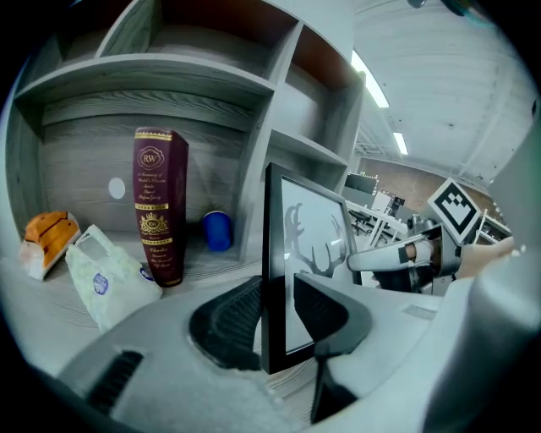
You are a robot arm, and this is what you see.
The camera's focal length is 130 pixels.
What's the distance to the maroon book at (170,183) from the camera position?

I'd estimate 129 millimeters.

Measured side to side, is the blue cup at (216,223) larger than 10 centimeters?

no

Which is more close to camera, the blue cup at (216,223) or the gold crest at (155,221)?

The gold crest, I think.

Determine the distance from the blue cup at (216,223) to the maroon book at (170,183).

About 165 millimeters apart.

